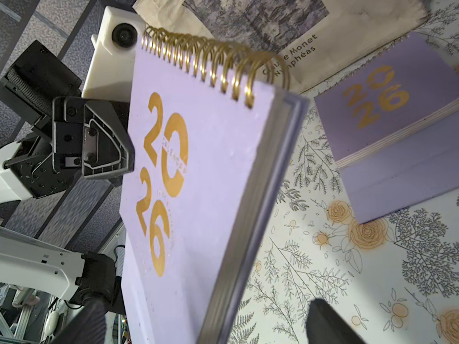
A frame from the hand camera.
Stitching this image onto the right end of a panorama, would the lilac cover at (432,83) sit nearer the stitch line than the far edge?
=> no
Splitting the image down the middle, would the left piece hold less or more of the lilac calendar at (416,138) than the right piece?
=> less
